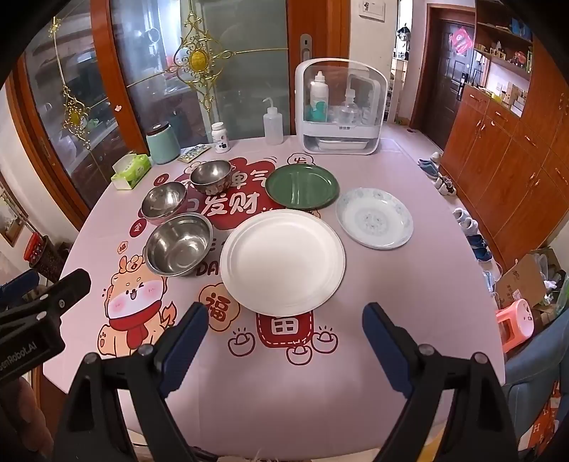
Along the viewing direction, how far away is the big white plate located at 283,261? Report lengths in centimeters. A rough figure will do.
About 41 cm
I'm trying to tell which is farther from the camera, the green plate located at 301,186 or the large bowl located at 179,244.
The green plate
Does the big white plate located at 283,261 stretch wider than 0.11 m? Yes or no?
Yes
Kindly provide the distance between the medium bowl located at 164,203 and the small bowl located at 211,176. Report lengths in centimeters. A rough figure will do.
About 14 cm
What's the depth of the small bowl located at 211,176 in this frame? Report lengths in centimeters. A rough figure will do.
About 53 cm
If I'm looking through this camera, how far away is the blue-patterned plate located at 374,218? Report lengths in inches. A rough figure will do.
About 18 in
